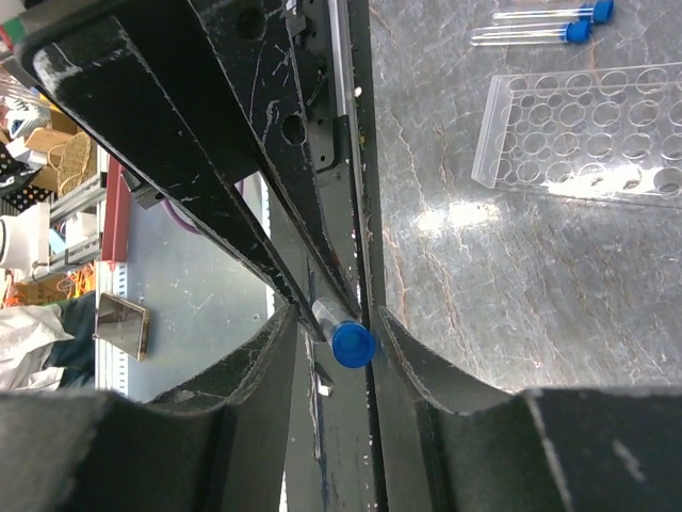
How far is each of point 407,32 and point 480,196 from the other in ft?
0.573

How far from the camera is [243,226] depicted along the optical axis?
133 millimetres

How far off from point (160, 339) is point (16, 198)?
2.528 metres

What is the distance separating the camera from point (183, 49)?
0.360 ft

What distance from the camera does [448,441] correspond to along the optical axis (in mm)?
47

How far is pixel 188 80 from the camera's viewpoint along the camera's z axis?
0.390 ft

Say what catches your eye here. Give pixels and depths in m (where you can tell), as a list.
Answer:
- clear rack (580, 133)
- blue cap (352, 346): 0.126 m

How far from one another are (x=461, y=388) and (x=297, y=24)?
46.1 centimetres

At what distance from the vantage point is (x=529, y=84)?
1.024 feet

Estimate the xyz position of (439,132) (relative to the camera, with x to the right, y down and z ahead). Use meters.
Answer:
(0.086, -0.106, 0.356)

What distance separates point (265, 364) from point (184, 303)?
1.708 ft

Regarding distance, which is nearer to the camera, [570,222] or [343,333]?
[343,333]

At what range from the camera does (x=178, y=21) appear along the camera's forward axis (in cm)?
10.2

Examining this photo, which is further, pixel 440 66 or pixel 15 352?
pixel 15 352

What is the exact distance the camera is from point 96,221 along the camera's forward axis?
2.577ft

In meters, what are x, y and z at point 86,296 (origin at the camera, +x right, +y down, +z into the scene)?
(-0.598, 0.093, 0.979)

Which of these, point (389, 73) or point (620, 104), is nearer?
point (620, 104)

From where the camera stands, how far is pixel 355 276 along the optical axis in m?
0.399
